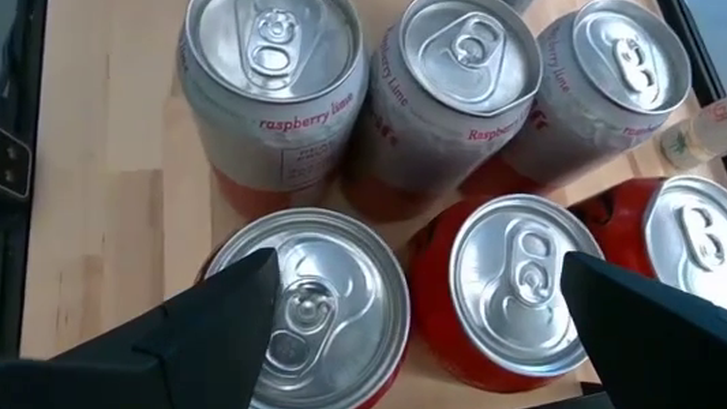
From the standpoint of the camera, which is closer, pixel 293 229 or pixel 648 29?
pixel 293 229

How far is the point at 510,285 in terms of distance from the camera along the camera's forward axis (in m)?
0.127

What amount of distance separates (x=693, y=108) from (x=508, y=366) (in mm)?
581

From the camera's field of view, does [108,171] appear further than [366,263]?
Yes

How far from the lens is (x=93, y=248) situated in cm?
36.0

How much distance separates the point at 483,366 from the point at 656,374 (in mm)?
58

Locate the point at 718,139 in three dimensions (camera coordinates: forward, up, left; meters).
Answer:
(0.435, 0.068, -0.372)

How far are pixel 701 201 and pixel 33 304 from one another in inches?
16.50

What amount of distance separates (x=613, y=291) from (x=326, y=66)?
0.338 feet

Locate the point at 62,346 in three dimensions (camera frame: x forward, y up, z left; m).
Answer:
(0.337, -0.104, 0.219)

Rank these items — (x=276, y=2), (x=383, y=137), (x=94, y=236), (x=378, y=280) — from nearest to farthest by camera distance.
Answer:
(x=378, y=280) → (x=276, y=2) → (x=383, y=137) → (x=94, y=236)

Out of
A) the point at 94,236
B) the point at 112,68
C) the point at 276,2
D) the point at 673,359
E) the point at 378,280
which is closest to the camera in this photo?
the point at 673,359

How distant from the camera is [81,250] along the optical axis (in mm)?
359

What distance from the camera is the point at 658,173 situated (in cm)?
48.9

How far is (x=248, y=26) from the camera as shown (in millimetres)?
137

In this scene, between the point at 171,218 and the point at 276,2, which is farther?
the point at 171,218

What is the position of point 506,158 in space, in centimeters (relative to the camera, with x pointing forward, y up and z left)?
(20.9, 2.2, -6.9)

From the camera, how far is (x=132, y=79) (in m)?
0.406

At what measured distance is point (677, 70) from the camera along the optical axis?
171 mm

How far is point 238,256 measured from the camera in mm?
118

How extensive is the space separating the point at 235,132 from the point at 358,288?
6.4 centimetres

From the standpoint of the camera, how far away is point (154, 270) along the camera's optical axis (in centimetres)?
36.3
